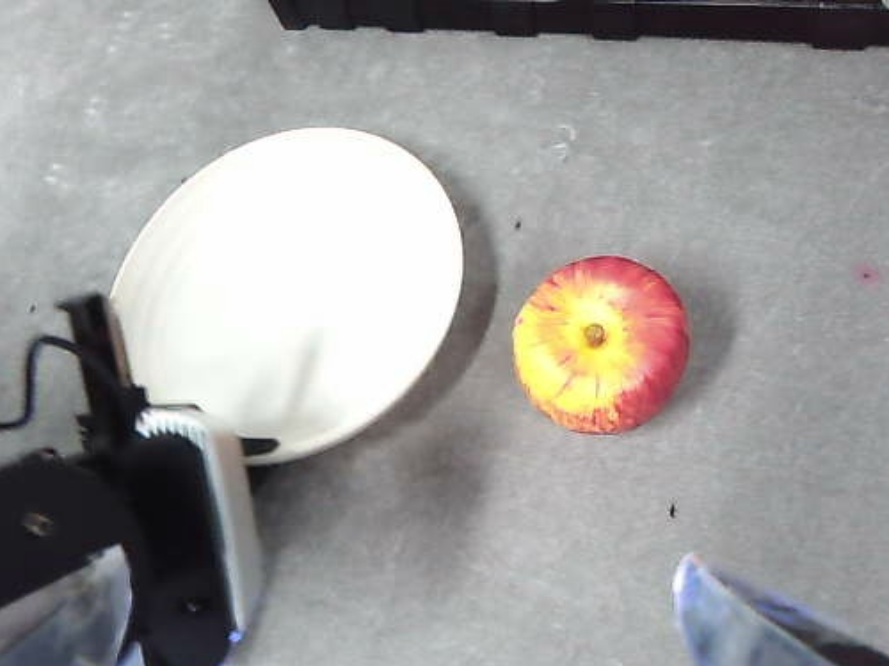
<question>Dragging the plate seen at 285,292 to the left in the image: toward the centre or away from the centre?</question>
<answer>Away from the centre</answer>
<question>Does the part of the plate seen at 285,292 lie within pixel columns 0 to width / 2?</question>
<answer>Yes</answer>
